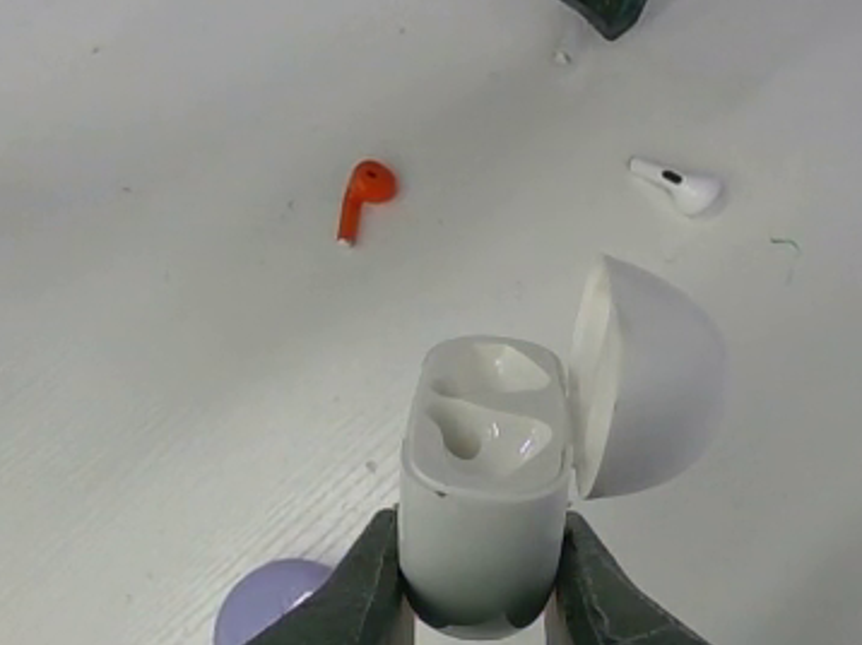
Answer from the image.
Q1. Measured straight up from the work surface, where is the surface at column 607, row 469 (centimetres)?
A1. 19.2 cm

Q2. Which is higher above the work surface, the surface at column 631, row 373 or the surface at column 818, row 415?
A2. the surface at column 631, row 373

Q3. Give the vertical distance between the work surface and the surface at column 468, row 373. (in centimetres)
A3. 19.0 cm

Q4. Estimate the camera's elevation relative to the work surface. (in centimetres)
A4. 30.5 cm

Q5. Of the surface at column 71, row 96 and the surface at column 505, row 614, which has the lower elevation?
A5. the surface at column 71, row 96

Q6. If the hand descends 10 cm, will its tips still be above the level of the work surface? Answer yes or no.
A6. yes

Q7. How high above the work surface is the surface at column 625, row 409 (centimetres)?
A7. 19.7 cm

